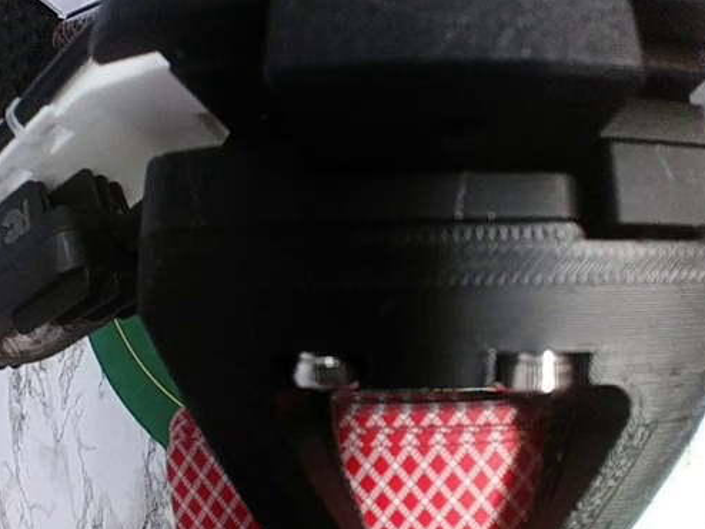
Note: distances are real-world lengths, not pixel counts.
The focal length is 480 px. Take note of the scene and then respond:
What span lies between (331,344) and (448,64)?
0.026 meters

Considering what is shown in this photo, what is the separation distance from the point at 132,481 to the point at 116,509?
35 mm

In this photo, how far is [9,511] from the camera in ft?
1.222

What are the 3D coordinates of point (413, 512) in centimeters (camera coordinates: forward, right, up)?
(5.7, 0.8, -3.3)

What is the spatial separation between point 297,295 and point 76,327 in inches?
3.38

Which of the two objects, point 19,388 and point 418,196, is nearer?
point 418,196

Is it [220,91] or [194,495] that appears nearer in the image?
[220,91]

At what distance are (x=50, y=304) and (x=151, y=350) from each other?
10.00 inches

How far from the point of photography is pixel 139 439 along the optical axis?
1.025ft

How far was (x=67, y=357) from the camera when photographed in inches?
14.10

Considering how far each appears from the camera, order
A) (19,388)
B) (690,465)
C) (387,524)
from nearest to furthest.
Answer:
(387,524) < (690,465) < (19,388)

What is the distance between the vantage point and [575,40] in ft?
0.086

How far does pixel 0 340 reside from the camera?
88 mm

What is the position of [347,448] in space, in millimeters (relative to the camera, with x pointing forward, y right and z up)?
(60, -1, -24)

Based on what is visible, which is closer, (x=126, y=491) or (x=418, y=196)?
(x=418, y=196)

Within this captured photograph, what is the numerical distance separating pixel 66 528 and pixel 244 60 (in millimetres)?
460

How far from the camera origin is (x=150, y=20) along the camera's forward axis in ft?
0.099

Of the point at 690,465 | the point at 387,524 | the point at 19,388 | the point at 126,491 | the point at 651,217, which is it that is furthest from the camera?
the point at 19,388

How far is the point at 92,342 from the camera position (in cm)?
34.6

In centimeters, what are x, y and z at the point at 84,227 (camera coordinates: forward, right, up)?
(8.6, -5.4, 0.8)

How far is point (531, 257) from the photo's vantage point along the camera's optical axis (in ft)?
0.128

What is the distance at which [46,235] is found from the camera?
76 mm
